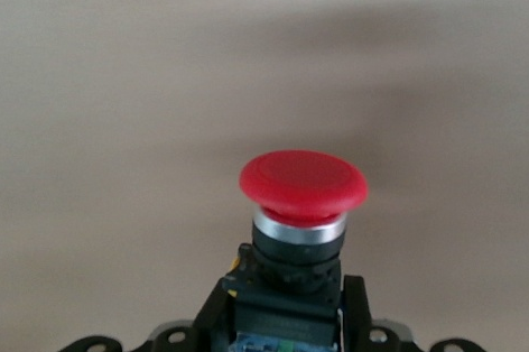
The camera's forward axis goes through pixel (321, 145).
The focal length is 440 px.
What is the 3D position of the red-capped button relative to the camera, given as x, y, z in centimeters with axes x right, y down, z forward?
(-0.6, 1.3, 12.9)
